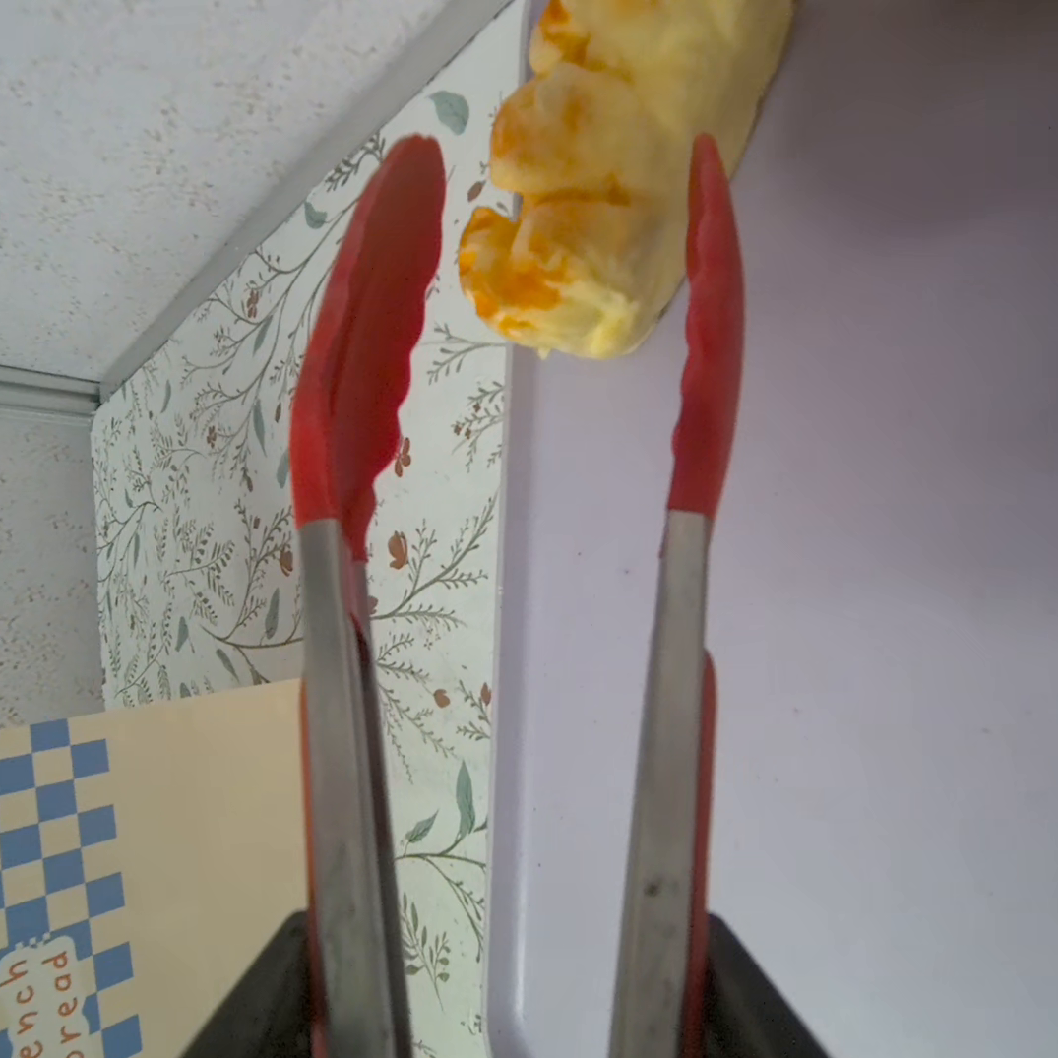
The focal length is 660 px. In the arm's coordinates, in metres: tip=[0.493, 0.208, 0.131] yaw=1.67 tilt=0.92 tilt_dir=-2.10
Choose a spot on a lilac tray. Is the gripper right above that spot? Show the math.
Lilac tray: pixel (1050, 613)
Where the gripper would land: (500, 951)
Gap right in the image ≈ 0.050 m
Gap up in the image ≈ 0.043 m
Image right, in the arm's axes = (cos(yaw), sin(yaw)) = (cos(1.67), sin(1.67)) = (-0.099, 0.995)
Image up, in the arm's axes = (-sin(yaw), cos(yaw)) = (-0.995, -0.099)
Move = gap right · image right + gap up · image up = 0.050 · (-0.099, 0.995) + 0.043 · (-0.995, -0.099) = (-0.048, 0.045) m
Target = tip + move = (0.493, 0.208) + (-0.048, 0.045) = (0.445, 0.253) m
Length of the move = √((-0.048)² + 0.045²) = 0.066 m
Lined up (within 0.02 m)? 0.066 ≥ 0.02, so no
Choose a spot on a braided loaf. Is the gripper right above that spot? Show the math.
Braided loaf: pixel (599, 205)
Where the gripper would land: (500, 951)
Gap right in the image ≈ -0.031 m, after correcting for the viewing angle (in raw pixels, the point is right of the landing spot)
Gap up in the image ≈ 0.138 m
Image right, in the arm's axes = (cos(yaw), sin(yaw)) = (cos(1.67), sin(1.67)) = (-0.099, 0.995)
Image up, in the arm's axes = (-sin(yaw), cos(yaw)) = (-0.995, -0.099)
Move = gap right · image right + gap up · image up = -0.031 · (-0.099, 0.995) + 0.138 · (-0.995, -0.099) = (-0.134, -0.045) m
Target = tip + move = (0.493, 0.208) + (-0.134, -0.045) = (0.359, 0.163) m
Length of the move = √((-0.134)² + (-0.045)²) = 0.141 m
Lined up (within 0.02 m)? 0.141 ≥ 0.02, so no
